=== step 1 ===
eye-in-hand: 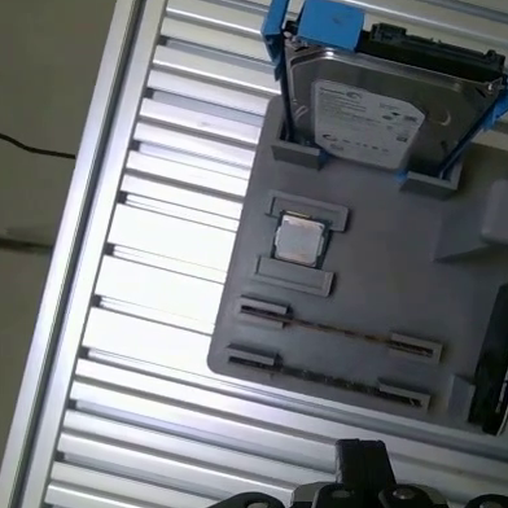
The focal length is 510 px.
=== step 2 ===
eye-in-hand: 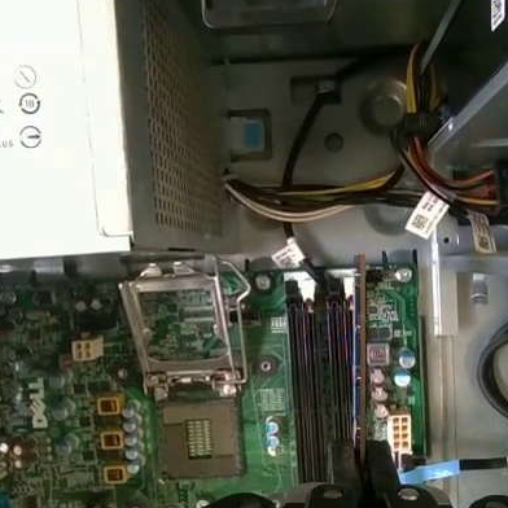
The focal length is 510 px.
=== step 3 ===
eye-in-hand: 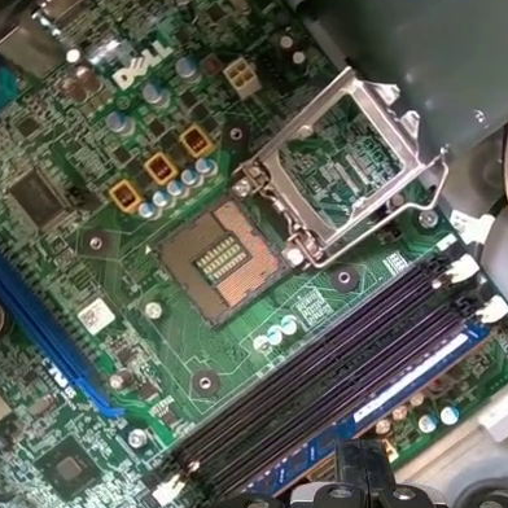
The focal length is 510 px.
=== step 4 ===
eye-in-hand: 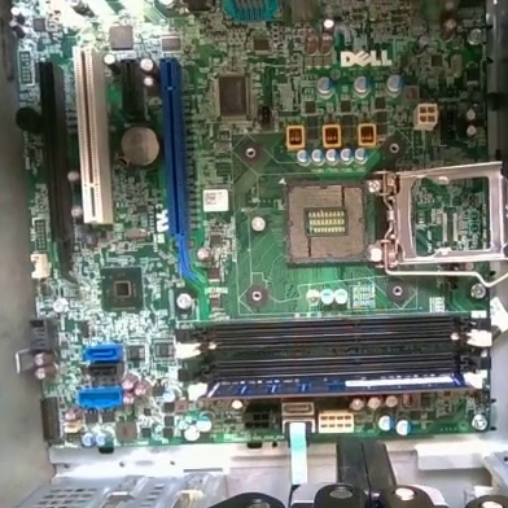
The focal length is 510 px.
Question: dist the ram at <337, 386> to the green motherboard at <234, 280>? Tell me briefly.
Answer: Best guess: 7.9cm.

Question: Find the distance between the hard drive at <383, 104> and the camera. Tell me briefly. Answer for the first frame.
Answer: 26.0cm, roughly.

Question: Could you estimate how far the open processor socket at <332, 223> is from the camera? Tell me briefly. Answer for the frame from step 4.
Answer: It's about 27.1cm away.

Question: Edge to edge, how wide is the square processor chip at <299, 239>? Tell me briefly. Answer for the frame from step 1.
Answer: My estimate is 3.5cm.

